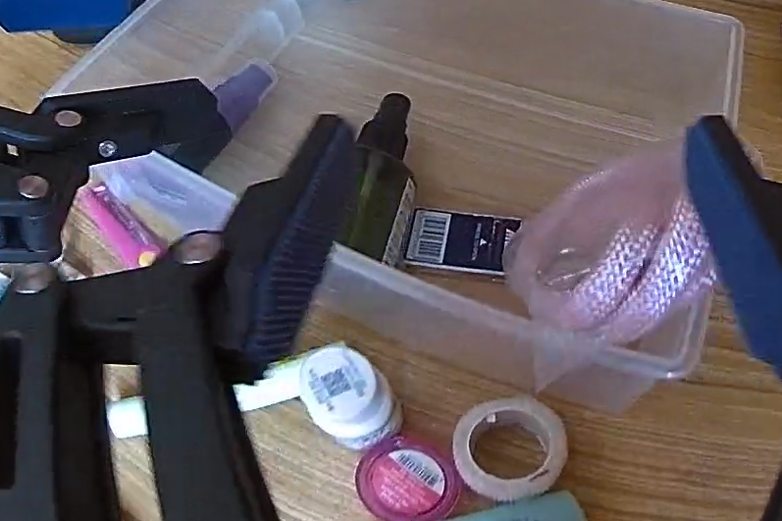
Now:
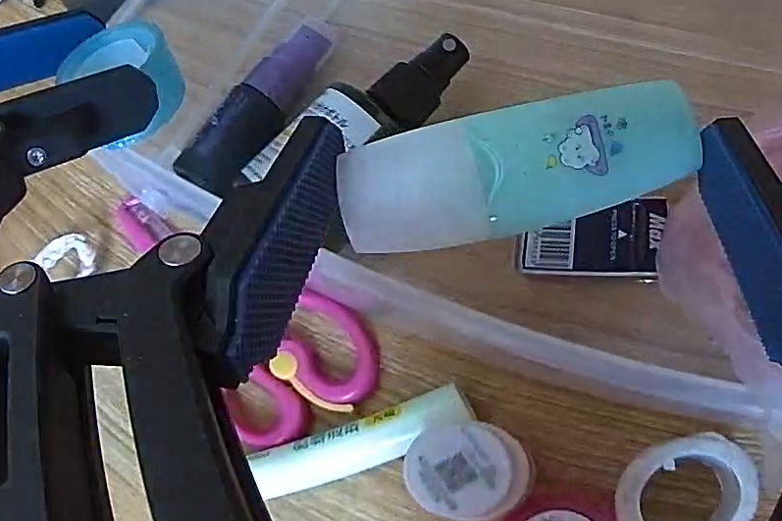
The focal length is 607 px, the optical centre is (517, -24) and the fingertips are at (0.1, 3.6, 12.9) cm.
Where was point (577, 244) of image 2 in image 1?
[447, 246]
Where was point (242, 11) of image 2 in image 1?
[201, 48]
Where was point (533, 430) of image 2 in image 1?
[399, 385]
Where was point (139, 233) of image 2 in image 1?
[107, 218]
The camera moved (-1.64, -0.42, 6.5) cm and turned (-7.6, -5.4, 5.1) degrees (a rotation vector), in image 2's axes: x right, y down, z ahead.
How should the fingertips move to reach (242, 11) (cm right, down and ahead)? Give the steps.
Same point in image 1: (201, 48)
Lens distortion: too large to triangulate
Depth by eye: about 24.1 cm
Right of the camera: about -11.8 cm
Down from the camera: about 1.5 cm
From the fingertips = (right, down, depth) - fingertips = (-11.8, 1.5, 24.1) - (0.1, 3.6, 12.9) = (-11.9, -2.1, 11.2) cm
Is that point where the fingertips would close? no
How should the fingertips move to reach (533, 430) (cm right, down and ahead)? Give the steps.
Same point in image 1: (399, 385)
Lens distortion: significant, but it mostly cancels in the depth
Corrected for the turn = (399, 385) rotated by (7.6, 5.4, -5.1) degrees = (494, 279)
Shift in y = 279 - 430 = -151 px
Pixels from centre = 279 - (-24) = 303 px
Depth = (focal length * move down - pixels from centre * move ahead) / shift = (607 * (-0.42) - 303 * 6.5) / (-151) = (-254.94 - 1969.5) / (-151) = -2224.44 / (-151) = 14.7 cm
Right of the camera: about 0.5 cm
Down from the camera: about 13.8 cm
From the fingertips = (right, down, depth) - fingertips = (0.5, 13.8, 14.7) - (0.1, 3.6, 12.9) = (0.4, 10.2, 1.8) cm
Is that point where the fingertips would close? no
